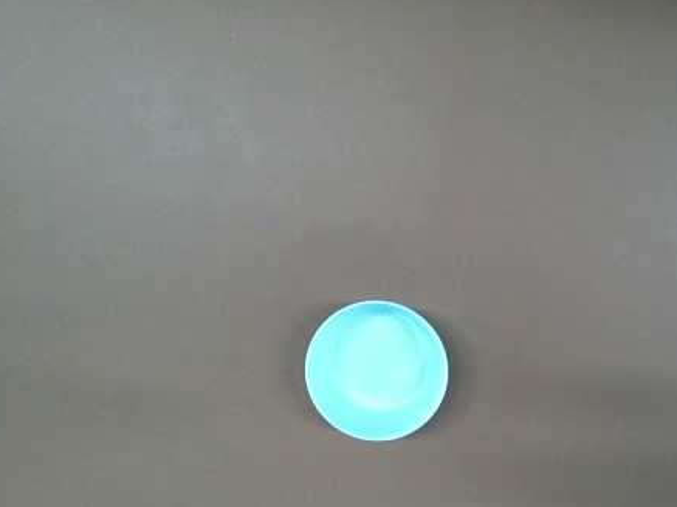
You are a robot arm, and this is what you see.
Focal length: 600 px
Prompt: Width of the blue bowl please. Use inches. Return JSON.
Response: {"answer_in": 4.9}

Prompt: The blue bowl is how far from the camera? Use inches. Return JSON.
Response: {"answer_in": 21.2}

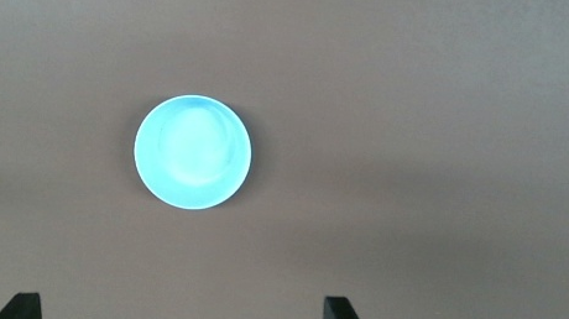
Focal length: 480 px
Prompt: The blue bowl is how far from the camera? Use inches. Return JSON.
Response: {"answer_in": 20.8}

